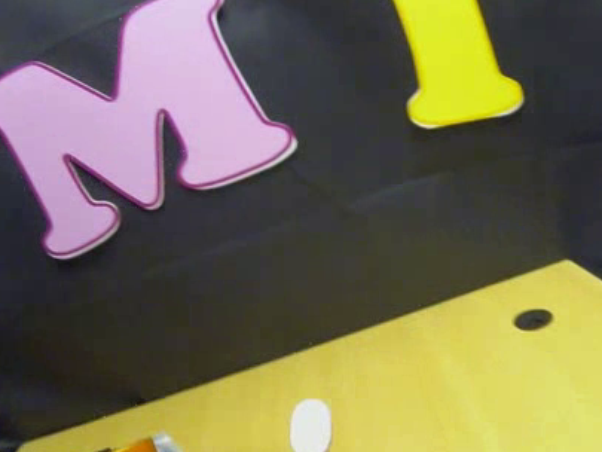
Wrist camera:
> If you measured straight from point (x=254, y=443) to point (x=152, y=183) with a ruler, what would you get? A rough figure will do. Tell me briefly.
The 3D distance between point (x=254, y=443) and point (x=152, y=183) comes to 40 cm.
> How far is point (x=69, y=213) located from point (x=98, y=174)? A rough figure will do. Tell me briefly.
The distance from point (x=69, y=213) to point (x=98, y=174) is 7 cm.
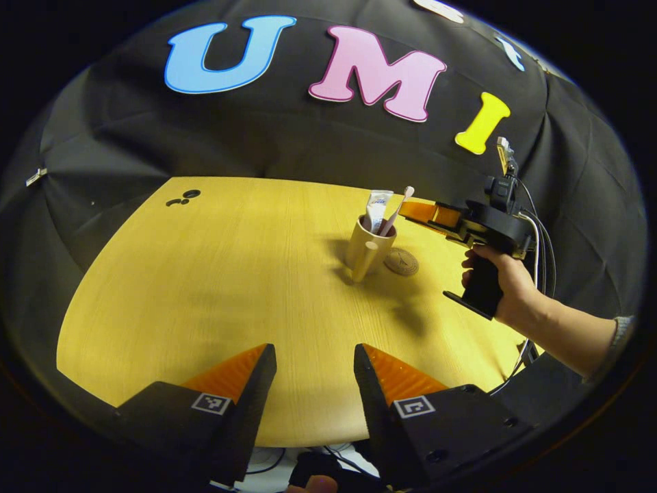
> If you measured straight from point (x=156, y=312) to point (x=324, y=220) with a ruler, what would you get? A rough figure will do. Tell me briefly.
The 3D distance between point (x=156, y=312) and point (x=324, y=220) comes to 44 cm.
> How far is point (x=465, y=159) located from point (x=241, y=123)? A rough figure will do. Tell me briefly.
The distance from point (x=465, y=159) to point (x=241, y=123) is 75 cm.
